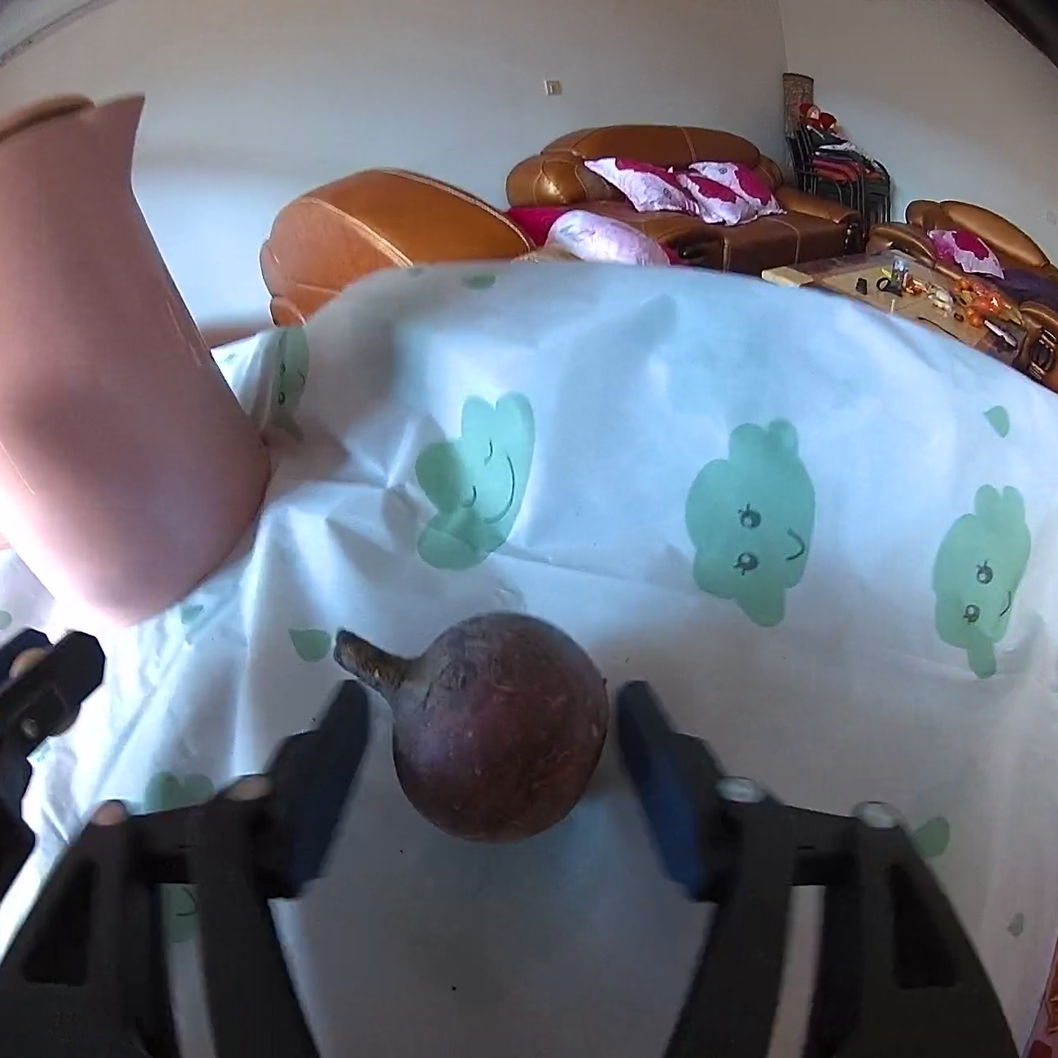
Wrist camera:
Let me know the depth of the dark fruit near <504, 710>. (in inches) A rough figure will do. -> It's roughly 3 in from the lens.
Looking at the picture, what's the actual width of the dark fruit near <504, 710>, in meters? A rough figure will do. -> Approximately 0.04 m.
